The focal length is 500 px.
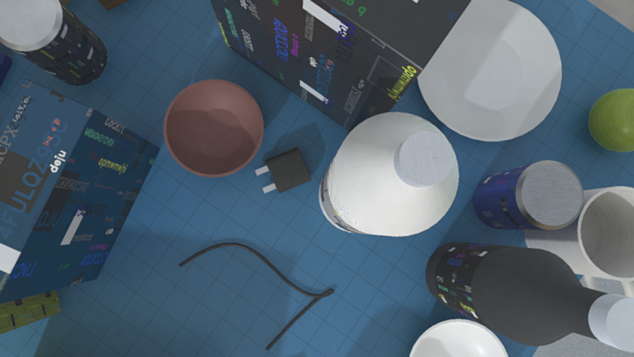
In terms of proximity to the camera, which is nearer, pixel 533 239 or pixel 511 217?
pixel 511 217

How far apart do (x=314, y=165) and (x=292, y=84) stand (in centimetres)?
9.6

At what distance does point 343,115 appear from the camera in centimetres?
54.0

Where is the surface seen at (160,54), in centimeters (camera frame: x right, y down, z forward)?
(-18.4, -14.5, 58.9)

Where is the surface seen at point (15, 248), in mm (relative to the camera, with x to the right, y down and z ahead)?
(-223, 52, 372)

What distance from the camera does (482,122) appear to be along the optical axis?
589mm

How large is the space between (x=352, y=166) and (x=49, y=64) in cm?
35.3

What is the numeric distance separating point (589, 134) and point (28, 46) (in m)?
0.614

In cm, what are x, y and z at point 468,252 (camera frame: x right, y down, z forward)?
(14.5, 7.1, 48.0)

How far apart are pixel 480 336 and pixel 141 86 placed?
1.573ft

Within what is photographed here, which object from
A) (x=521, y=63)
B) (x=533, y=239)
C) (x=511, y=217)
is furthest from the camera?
(x=521, y=63)

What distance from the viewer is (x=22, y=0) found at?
0.464 meters

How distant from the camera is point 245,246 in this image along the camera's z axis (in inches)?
22.39

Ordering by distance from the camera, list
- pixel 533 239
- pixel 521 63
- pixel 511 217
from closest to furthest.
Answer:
pixel 511 217 < pixel 533 239 < pixel 521 63

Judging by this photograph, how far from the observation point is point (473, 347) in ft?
1.859

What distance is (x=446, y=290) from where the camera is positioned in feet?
1.638

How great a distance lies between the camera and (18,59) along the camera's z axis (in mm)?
581

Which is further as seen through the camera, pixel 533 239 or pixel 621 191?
pixel 533 239

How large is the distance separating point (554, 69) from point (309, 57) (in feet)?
1.061

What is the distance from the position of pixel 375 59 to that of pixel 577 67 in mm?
383

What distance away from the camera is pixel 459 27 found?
1.965 feet

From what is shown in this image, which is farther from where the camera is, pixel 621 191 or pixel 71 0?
pixel 71 0

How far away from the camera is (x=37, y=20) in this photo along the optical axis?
46.3 cm
